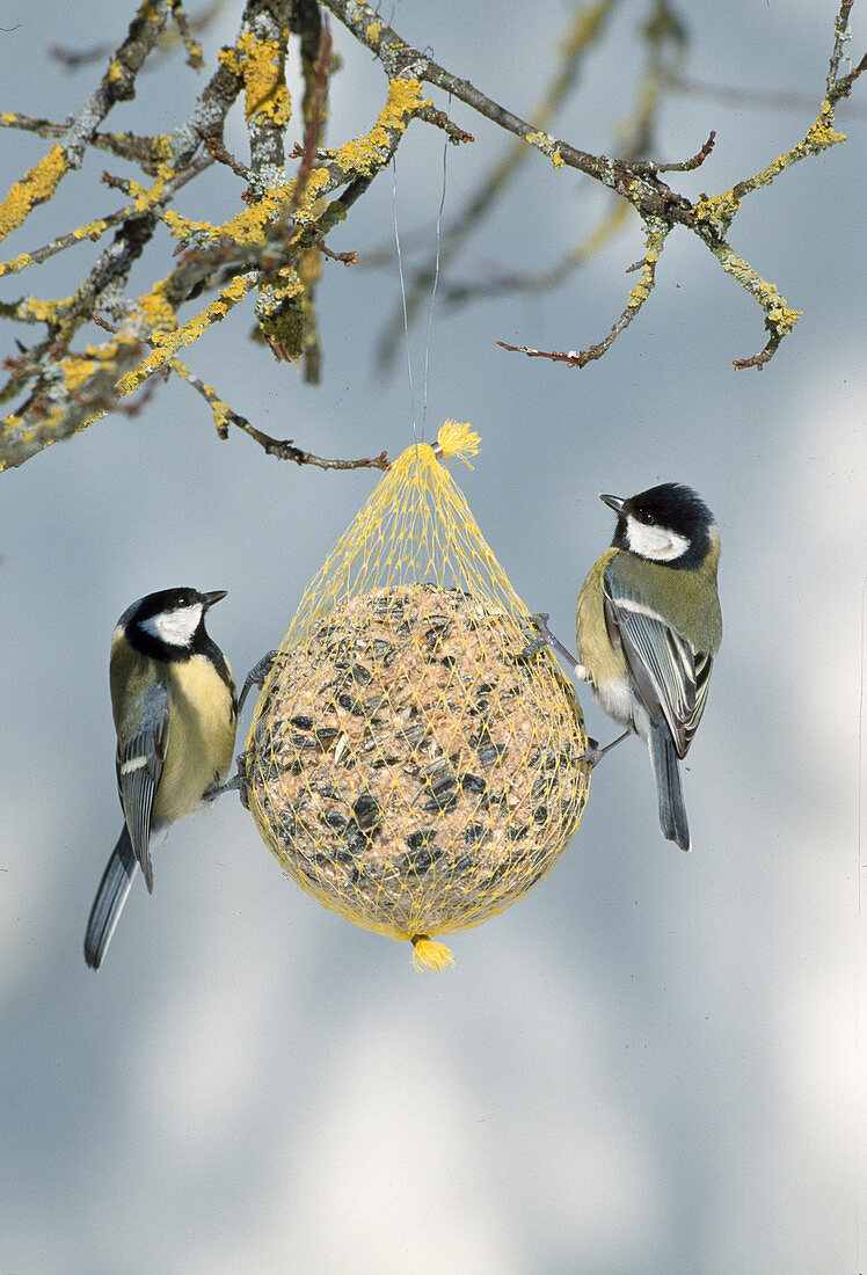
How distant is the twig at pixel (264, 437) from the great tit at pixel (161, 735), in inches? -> It's about 4.5 in.
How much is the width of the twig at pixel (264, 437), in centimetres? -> My estimate is 0.5 cm.
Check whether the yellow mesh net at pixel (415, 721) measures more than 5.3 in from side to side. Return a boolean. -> false
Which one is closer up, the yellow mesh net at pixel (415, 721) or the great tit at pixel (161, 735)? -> The yellow mesh net, by the look of it.
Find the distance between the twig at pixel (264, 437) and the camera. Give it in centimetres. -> 60.5 cm or so.
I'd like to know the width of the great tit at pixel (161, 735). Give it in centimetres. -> roughly 4.4 cm
